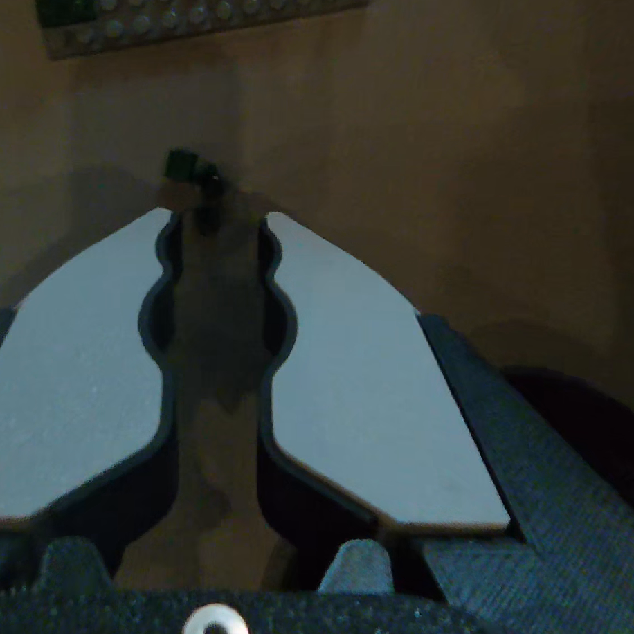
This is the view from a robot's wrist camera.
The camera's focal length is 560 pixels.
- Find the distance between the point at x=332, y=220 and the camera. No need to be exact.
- Depth: 7 inches.
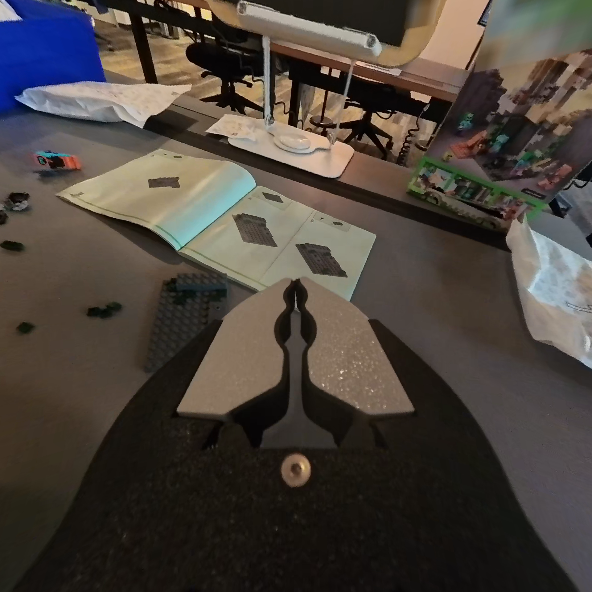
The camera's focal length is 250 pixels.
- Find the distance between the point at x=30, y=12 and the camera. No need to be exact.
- Depth: 20 inches.
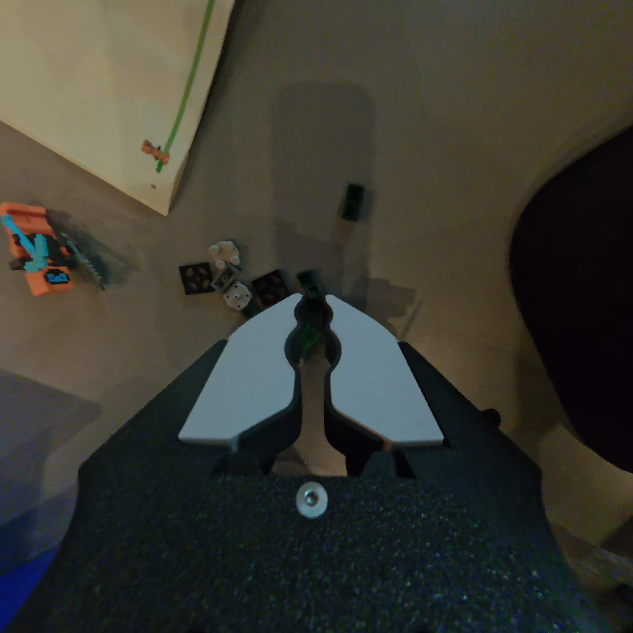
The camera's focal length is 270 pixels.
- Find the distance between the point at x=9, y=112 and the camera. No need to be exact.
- Depth: 5 inches.
